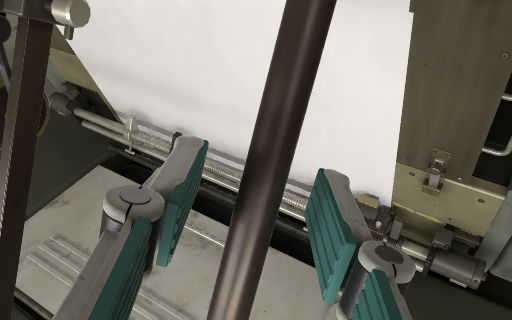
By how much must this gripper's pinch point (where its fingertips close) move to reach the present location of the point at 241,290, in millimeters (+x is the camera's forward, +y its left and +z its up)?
(-10, 6, -33)

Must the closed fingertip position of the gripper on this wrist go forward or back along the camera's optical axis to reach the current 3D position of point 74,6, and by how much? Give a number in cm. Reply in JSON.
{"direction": "forward", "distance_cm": 3.8}

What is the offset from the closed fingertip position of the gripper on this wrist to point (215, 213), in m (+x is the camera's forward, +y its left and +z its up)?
(0.898, 0.100, -0.117)

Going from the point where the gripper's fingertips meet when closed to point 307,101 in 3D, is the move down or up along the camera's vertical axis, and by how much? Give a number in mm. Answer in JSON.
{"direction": "up", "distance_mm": 35}

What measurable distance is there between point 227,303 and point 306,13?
10.7 cm

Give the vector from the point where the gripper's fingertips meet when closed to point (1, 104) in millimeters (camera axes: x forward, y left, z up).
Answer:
(89, 153, 48)

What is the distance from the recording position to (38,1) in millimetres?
217

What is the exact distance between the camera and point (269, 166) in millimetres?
150

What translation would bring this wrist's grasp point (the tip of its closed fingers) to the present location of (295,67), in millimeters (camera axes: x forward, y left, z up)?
(-29, -13, 45)

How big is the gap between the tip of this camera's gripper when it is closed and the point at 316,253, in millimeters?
32

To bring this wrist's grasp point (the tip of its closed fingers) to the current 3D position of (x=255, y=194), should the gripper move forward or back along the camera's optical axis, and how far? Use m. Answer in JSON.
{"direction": "back", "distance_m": 0.019}

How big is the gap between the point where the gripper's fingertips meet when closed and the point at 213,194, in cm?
85.4

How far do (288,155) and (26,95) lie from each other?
16.2cm

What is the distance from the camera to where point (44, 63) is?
0.779 feet

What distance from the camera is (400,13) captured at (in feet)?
1.47

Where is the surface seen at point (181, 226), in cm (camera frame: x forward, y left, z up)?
(14.7, 2.5, -2.2)

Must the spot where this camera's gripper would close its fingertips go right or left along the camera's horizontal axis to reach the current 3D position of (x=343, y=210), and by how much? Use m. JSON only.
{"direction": "right", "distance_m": 0.030}

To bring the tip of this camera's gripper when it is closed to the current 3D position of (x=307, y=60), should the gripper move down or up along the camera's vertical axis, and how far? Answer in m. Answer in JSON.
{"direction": "up", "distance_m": 0.048}

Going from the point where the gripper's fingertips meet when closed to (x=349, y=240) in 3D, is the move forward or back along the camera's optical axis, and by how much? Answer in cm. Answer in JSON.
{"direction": "back", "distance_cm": 3.8}
